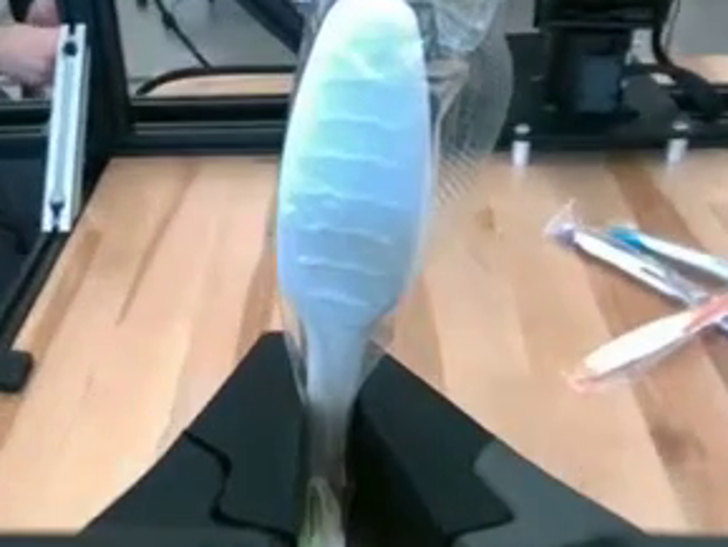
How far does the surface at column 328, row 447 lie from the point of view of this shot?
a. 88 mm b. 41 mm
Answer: a
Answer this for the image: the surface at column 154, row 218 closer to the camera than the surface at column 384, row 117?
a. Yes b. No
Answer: b
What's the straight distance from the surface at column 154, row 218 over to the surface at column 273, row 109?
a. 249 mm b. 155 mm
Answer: b
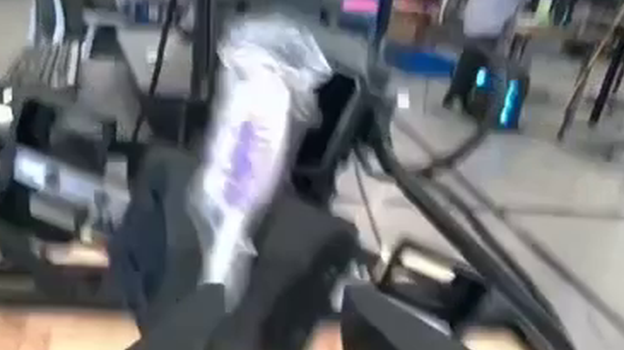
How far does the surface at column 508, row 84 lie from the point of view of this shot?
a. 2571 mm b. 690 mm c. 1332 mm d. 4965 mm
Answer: d
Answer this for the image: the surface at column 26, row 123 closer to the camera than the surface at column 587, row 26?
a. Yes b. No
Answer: a
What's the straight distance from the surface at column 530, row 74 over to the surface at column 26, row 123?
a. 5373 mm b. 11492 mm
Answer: a
